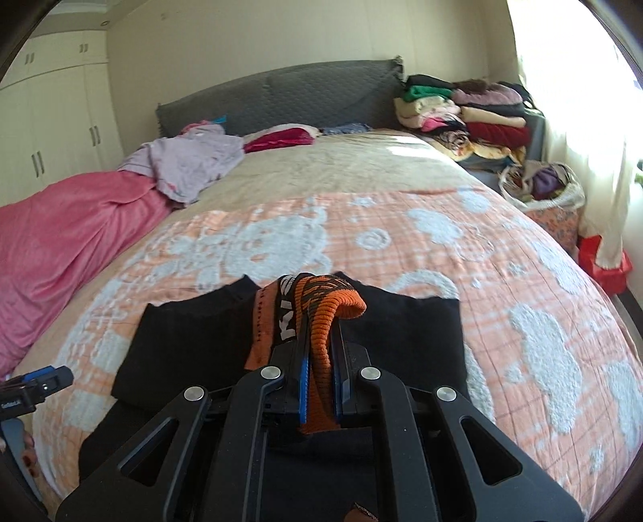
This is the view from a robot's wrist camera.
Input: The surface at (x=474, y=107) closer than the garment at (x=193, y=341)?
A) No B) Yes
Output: A) No
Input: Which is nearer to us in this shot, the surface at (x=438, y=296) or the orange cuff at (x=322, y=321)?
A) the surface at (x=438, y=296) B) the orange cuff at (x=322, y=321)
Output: B) the orange cuff at (x=322, y=321)
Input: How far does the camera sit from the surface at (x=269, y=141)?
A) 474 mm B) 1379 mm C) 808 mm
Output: B) 1379 mm
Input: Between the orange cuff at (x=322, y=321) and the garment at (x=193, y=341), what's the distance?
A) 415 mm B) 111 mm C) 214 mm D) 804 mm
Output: C) 214 mm
